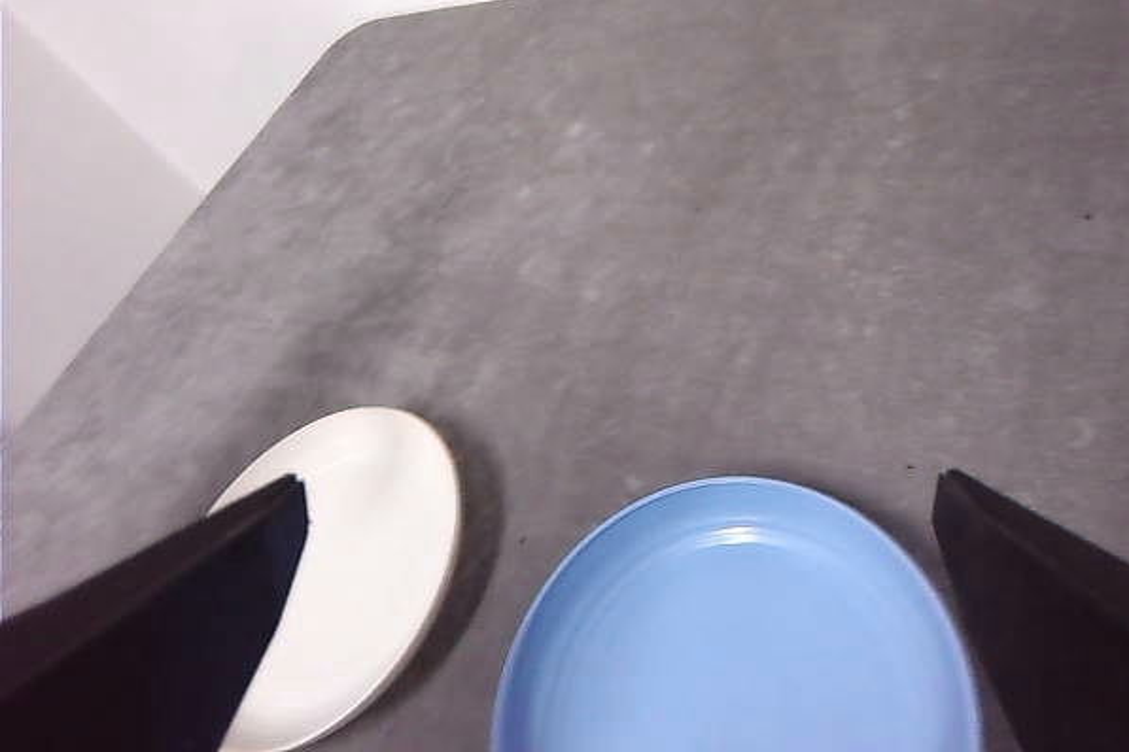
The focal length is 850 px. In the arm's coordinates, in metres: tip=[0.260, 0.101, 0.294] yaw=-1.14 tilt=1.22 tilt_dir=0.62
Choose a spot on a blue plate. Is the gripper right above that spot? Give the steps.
Blue plate: at (736, 620)
Spot straight below the gripper: below the picture
Gap right in the picture ≈ -0.069 m
Gap up in the picture ≈ 0.108 m
Picture right, in the arm's axes = (cos(yaw), sin(yaw)) = (cos(-1.14), sin(-1.14)) = (0.418, -0.909)
Picture up, in the arm's axes = (-sin(yaw), cos(yaw)) = (0.909, 0.418)
Move = gap right × picture right + gap up × picture up = -0.069 × (0.418, -0.909) + 0.108 × (0.909, 0.418) = (0.069, 0.108) m
New position = tip + move = (0.260, 0.101) + (0.069, 0.108) = (0.329, 0.209) m
Length of the move = √(0.069² + 0.108²) = 0.128 m
Lined up (within 0.02 m)? 0.128 ≥ 0.02, so no
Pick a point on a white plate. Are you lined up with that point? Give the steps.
White plate: at (360, 565)
Spot straight below the gripper: below the picture
Gap right in the picture ≈ -0.283 m
Gap up in the picture ≈ 0.175 m
Picture right, in the arm's axes = (cos(yaw), sin(yaw)) = (cos(-1.14), sin(-1.14)) = (0.418, -0.909)
Picture up, in the arm's axes = (-sin(yaw), cos(yaw)) = (0.909, 0.418)
Move = gap right × picture right + gap up × picture up = -0.283 × (0.418, -0.909) + 0.175 × (0.909, 0.418) = (0.041, 0.330) m
New position = tip + move = (0.260, 0.101) + (0.041, 0.330) = (0.301, 0.431) m
Length of the move = √(0.041² + 0.330²) = 0.333 m
Lined up (within 0.02 m)? 0.333 ≥ 0.02, so no
